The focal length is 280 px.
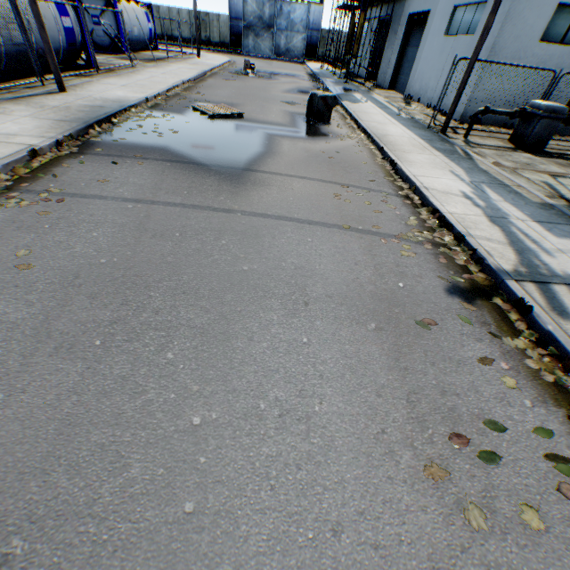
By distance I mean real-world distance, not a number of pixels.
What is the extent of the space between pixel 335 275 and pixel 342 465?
2.21 metres

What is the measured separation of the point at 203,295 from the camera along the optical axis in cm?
320

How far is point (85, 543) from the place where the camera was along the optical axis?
1.61 metres

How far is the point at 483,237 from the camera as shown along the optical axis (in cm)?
455

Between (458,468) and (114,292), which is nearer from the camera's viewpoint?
(458,468)

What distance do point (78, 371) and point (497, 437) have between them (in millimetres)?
3481

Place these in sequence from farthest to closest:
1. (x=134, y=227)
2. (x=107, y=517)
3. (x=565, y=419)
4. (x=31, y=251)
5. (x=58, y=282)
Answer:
(x=134, y=227)
(x=31, y=251)
(x=58, y=282)
(x=565, y=419)
(x=107, y=517)

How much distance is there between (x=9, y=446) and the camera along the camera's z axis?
75.7 inches

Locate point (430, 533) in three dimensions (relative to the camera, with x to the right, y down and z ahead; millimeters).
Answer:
(924, 1574, 1809)

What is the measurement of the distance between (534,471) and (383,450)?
1.15 meters

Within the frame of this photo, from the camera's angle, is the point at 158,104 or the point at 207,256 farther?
the point at 158,104

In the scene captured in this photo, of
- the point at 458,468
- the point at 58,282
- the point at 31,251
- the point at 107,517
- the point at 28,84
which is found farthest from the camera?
the point at 28,84

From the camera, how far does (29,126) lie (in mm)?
6332

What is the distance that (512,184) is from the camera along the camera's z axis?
6770 mm

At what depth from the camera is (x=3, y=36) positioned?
8789mm

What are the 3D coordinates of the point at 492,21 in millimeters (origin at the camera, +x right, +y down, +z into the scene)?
(6272, -7972, 8633)

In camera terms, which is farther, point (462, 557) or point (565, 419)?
point (565, 419)

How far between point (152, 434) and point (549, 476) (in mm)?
2964

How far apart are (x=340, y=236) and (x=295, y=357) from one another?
2441 mm

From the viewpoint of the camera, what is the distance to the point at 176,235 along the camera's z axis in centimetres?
404

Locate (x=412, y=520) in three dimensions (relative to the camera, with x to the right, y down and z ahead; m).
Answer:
(0.83, 1.53, 1.85)

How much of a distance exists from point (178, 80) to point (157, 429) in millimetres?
16286

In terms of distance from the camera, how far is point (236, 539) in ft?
5.55
